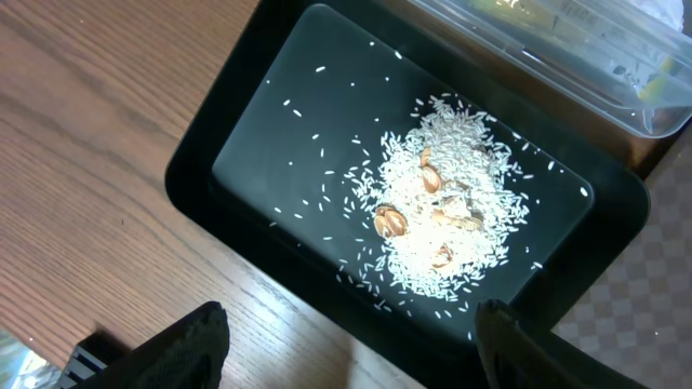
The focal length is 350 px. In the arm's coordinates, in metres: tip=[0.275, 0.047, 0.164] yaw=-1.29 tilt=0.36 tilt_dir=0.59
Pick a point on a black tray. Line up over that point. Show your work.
Black tray: pixel (229, 183)
Where the gripper would land: (373, 215)
Offset right in the picture ~ -0.115 m
Offset up in the picture ~ 0.022 m
Picture right, in the arm's axes = (cos(yaw), sin(yaw)) = (cos(-1.29), sin(-1.29)) = (0.277, -0.961)
Picture up, in the arm's axes = (-sin(yaw), cos(yaw)) = (0.961, 0.277)
Move = offset right * picture right + offset up * picture up = -0.115 * (0.277, -0.961) + 0.022 * (0.961, 0.277) = (-0.011, 0.117) m
New position = tip + move = (0.275, 0.047) + (-0.011, 0.117) = (0.264, 0.164) m
Distance to move = sqrt((-0.011)**2 + 0.117**2) = 0.118 m
Lined up before moving (within 0.02 m)? 0.118 >= 0.02, so no
